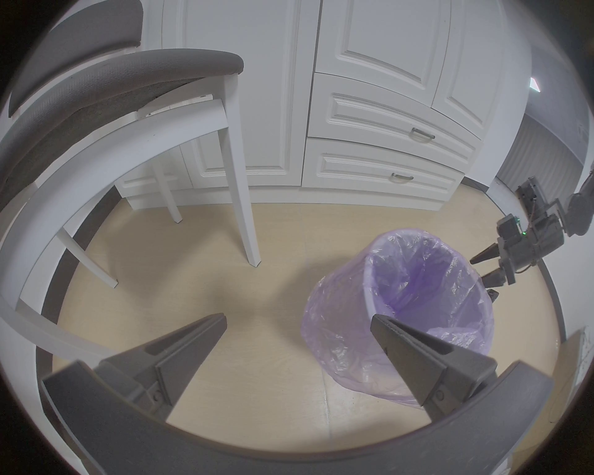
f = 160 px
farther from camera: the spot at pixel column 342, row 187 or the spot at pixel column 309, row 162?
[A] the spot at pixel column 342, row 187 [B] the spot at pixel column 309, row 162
[A]

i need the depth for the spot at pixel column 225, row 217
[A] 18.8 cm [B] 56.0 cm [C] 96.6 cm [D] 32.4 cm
[B]

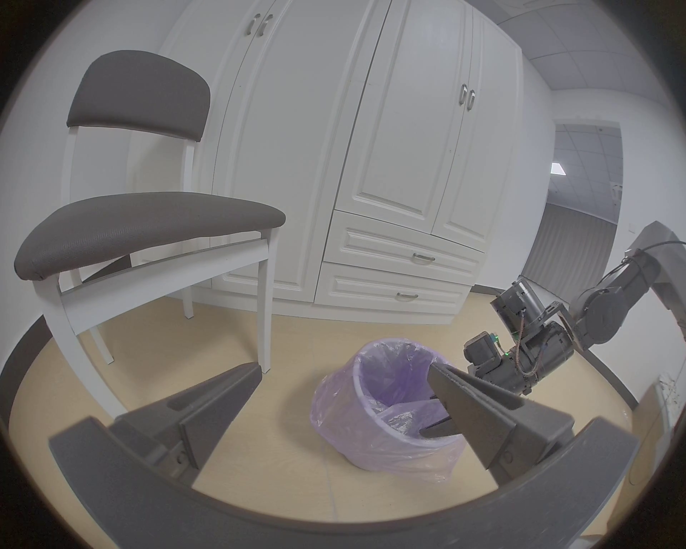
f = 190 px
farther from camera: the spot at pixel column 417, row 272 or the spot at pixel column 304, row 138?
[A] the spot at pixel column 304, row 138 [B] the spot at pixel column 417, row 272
[B]

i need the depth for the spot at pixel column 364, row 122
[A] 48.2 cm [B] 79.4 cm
[A]

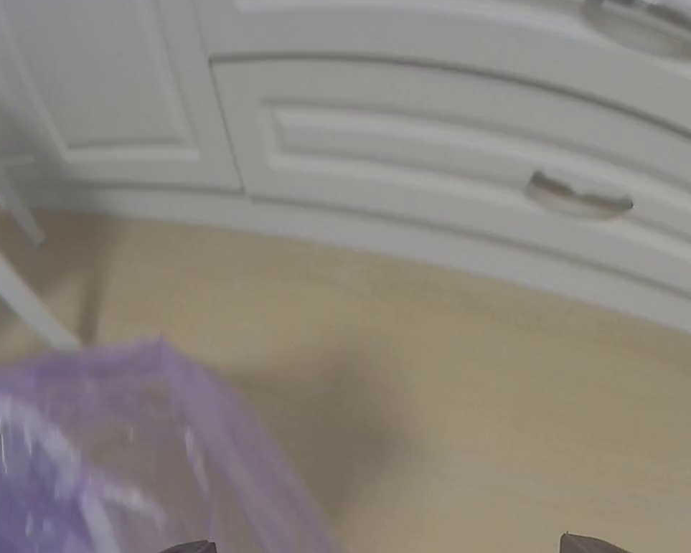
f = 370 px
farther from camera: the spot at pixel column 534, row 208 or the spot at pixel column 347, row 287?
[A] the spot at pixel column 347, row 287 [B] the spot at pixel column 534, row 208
[A]

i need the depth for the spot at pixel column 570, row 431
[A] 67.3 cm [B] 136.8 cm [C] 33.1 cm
[C]

